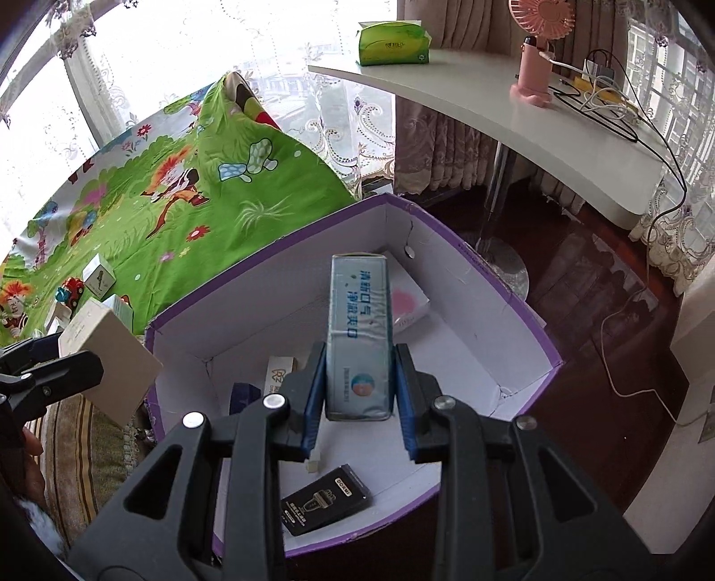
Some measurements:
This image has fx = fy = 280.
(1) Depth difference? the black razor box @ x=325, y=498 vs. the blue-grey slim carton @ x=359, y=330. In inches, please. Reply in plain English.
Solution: The depth of the black razor box @ x=325, y=498 minus the depth of the blue-grey slim carton @ x=359, y=330 comes out to 2.9in.
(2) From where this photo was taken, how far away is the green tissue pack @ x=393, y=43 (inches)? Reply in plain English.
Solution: Along the camera's viewing axis, the green tissue pack @ x=393, y=43 is 14.0in out.
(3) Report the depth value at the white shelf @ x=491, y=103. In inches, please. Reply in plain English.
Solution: Along the camera's viewing axis, the white shelf @ x=491, y=103 is 9.7in out.
